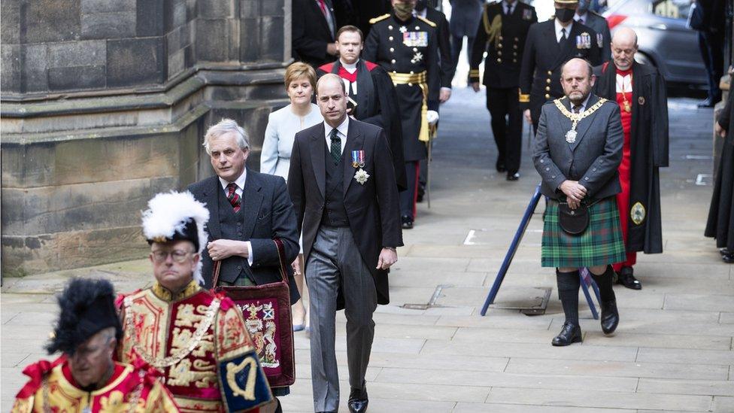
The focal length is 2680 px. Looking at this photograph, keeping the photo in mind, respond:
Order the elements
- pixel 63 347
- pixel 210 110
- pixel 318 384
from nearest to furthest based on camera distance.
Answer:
pixel 63 347, pixel 318 384, pixel 210 110

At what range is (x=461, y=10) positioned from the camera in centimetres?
4378

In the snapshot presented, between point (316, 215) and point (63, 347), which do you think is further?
point (316, 215)

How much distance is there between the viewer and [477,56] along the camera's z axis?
1193 inches

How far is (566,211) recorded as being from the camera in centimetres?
1706

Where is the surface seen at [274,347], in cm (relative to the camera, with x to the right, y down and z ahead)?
(-43, 65, 1243)

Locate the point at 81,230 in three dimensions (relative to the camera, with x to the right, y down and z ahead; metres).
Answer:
(-2.27, 0.19, 21.36)

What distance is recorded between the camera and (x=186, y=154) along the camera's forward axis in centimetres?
2278

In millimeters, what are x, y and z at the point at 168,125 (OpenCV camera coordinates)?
(-1650, -676, 22328)

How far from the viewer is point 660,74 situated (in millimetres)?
20078

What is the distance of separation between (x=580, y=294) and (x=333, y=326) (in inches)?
243

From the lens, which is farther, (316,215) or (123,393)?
(316,215)

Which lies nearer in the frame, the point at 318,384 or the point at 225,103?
the point at 318,384

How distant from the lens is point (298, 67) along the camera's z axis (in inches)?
662

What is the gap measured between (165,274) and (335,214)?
4938 mm

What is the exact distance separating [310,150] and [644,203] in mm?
6329

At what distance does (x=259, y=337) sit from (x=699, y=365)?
467 centimetres

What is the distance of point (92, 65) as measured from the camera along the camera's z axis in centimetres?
2155

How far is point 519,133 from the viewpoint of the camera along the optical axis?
29062 millimetres

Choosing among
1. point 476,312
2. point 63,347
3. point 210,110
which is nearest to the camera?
point 63,347

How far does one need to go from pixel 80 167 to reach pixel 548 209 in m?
5.30

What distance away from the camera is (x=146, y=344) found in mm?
9367

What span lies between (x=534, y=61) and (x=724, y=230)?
160 inches
